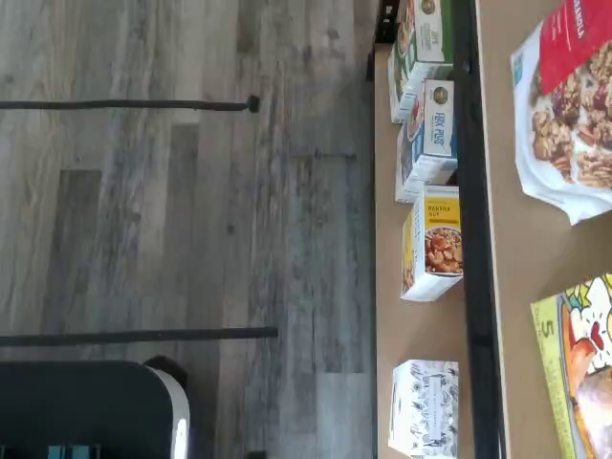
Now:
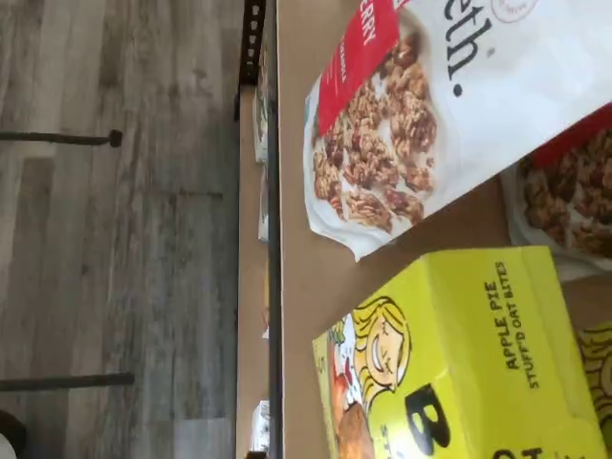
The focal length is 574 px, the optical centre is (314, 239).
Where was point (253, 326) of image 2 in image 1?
[392, 286]
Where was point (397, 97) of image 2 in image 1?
out of view
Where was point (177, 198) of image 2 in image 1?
[312, 161]
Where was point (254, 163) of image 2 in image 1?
[390, 123]
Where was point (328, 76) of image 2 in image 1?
[554, 32]
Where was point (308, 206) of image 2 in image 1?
[521, 167]
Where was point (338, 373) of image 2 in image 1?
[579, 337]
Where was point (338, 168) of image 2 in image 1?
[571, 128]
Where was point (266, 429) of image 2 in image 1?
[417, 387]
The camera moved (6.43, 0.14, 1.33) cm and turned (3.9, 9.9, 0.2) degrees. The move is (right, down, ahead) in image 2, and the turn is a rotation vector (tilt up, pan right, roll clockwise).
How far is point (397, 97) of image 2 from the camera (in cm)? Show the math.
In image 1: out of view, so can't triangulate
Depth by eye ≈ 24.8 cm
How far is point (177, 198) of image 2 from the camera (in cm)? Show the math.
In image 1: (312, 161)
Lens distortion: small
With the camera's turn undone = (312, 161) rotated by (-3.9, -9.9, -0.2) degrees = (212, 200)
Disparity in x = 212 - 177 = 35 px
Pixels from centre = 212 - 314 = -102 px
Depth = (focal length * move right - pixels from centre * move ahead) / disparity = (574 * 6.43 - (-102) * 1.33) / 35 = (3690.82 - (-135.66)) / 35 = 3826.48 / 35 = 109.3 cm
